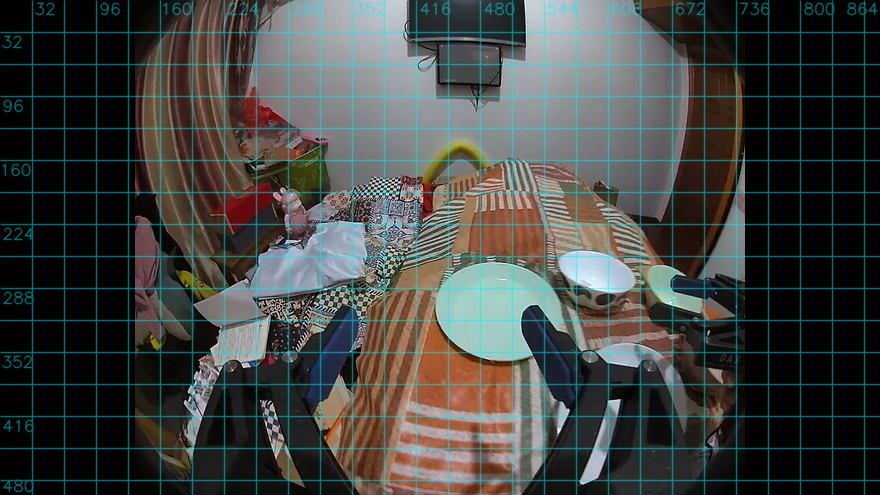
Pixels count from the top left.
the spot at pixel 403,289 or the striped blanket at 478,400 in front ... The striped blanket at 478,400
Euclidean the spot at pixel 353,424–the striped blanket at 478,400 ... 15.9 cm
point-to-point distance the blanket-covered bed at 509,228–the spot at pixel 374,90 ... 141.7 cm
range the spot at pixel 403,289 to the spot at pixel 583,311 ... 30.5 cm
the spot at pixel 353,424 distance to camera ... 21.3 cm
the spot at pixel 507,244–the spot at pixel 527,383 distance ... 28.5 cm
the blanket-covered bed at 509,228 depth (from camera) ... 49.4 cm
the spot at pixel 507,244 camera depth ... 45.7 cm
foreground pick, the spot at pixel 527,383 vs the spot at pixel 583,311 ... The spot at pixel 527,383
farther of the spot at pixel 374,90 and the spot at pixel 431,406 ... The spot at pixel 374,90
